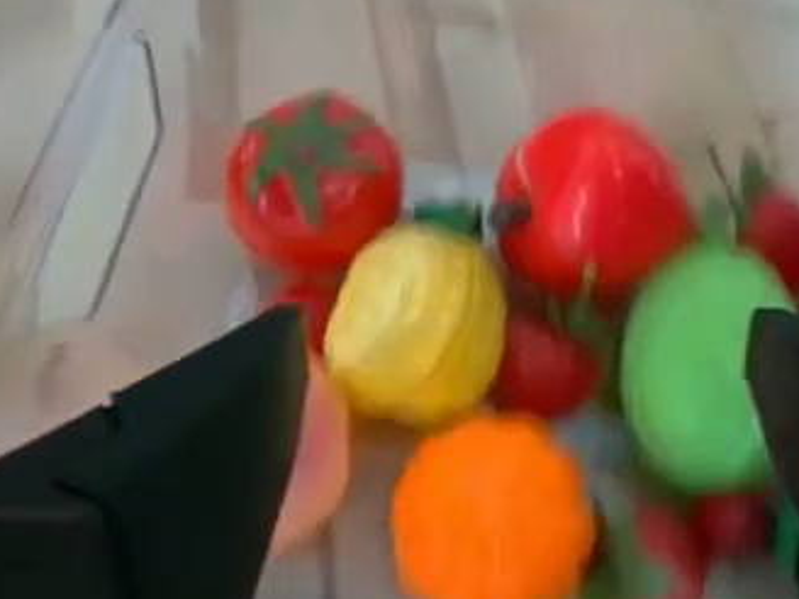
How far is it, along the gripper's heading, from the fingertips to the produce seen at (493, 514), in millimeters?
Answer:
56 mm
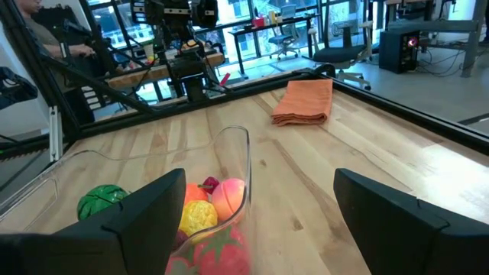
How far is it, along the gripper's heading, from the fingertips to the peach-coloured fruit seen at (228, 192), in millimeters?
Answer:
160 mm
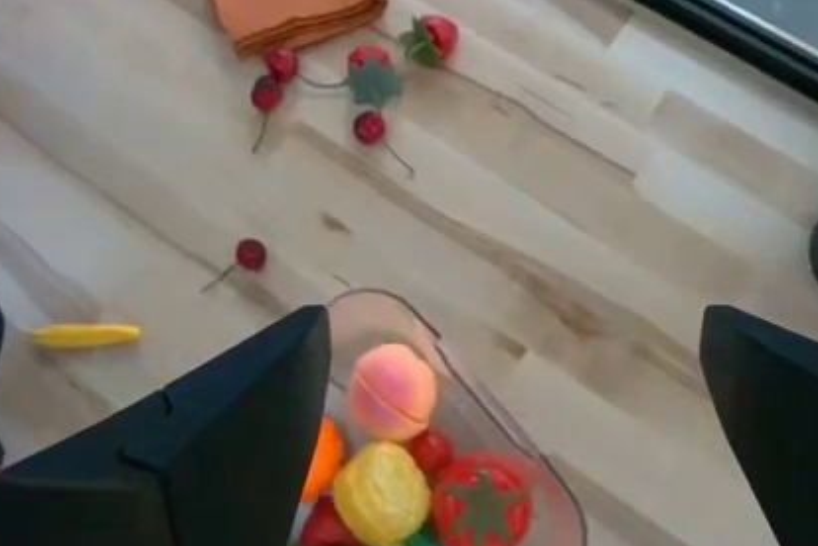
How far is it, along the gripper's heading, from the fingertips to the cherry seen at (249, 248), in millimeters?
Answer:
284 mm
